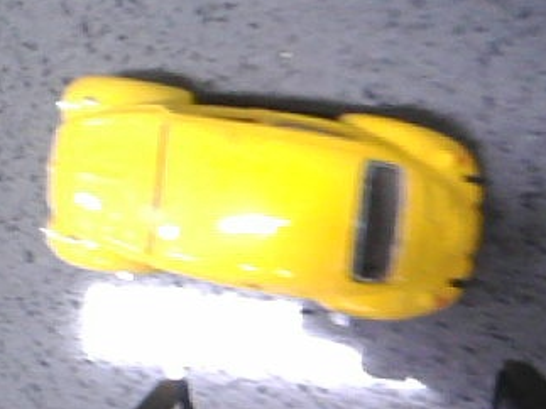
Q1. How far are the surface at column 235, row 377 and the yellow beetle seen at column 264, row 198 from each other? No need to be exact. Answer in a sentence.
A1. I'd say 6 cm.

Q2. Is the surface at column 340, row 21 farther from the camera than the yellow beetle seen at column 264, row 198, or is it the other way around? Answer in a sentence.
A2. That would be the surface at column 340, row 21.

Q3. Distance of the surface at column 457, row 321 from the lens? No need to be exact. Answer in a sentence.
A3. That's 21 cm.

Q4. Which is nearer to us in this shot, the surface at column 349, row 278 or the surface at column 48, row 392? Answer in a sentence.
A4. Pretty sure it's the surface at column 349, row 278.

